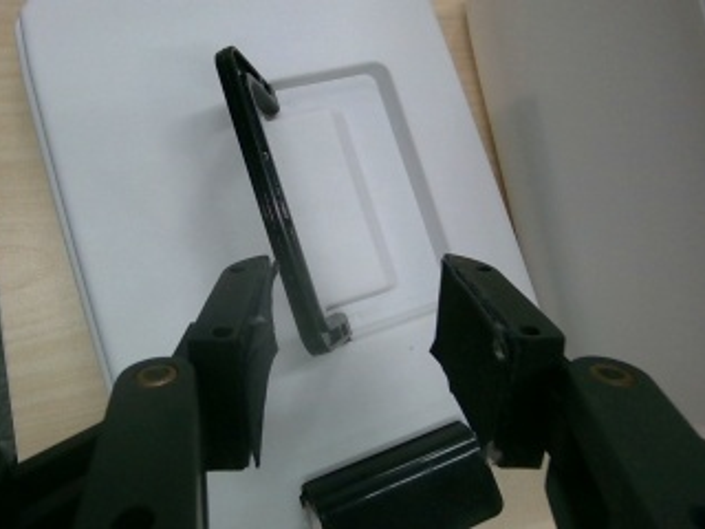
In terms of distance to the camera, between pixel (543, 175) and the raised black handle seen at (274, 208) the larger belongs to pixel (543, 175).
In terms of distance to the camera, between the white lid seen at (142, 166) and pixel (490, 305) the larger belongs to the white lid seen at (142, 166).
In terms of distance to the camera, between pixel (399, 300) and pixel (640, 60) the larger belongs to pixel (399, 300).
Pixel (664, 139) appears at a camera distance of 15.9 centimetres.
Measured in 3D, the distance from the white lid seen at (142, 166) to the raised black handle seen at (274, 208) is 6.6 centimetres.
